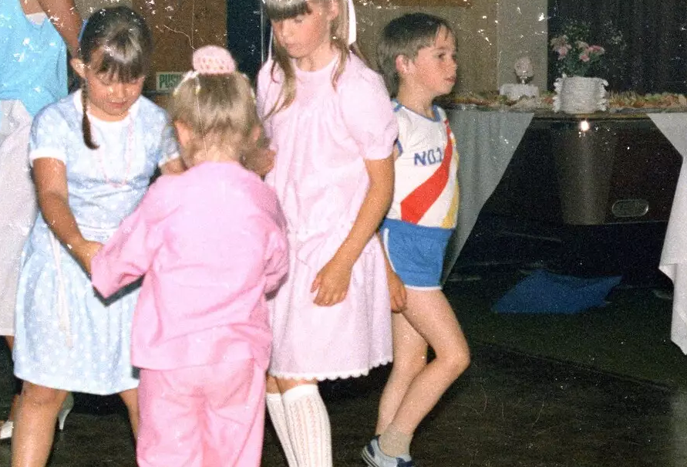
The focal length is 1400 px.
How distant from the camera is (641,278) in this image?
6742mm

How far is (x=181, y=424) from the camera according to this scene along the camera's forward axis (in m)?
2.34

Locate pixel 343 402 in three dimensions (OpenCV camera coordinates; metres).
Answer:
(0.00, 0.51, 4.30)

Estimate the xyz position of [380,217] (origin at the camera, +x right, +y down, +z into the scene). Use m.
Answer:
(0.07, -0.03, 2.71)

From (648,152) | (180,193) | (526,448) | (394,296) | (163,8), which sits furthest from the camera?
(163,8)

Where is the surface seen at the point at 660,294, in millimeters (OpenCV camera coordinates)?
(1424, 272, 6385)

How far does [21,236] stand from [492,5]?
298 inches

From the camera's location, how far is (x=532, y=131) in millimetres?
6219

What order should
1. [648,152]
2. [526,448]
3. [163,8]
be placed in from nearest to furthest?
[526,448] → [648,152] → [163,8]

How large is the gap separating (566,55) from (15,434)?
208 inches

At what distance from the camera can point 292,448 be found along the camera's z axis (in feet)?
9.19

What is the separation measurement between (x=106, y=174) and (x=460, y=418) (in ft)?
5.85

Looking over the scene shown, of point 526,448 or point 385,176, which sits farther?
point 526,448

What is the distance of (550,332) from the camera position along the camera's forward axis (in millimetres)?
5566

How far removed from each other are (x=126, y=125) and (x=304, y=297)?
1.58 ft

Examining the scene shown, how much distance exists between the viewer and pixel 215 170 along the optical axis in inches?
92.3

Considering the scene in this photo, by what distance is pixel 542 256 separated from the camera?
7.18m

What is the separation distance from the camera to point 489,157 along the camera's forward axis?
254 inches

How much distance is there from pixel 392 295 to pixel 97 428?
131cm

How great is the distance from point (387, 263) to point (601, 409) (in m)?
1.53

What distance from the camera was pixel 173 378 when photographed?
2326 millimetres

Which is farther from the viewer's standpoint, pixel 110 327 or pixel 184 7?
pixel 184 7

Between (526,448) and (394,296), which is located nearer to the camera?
(394,296)
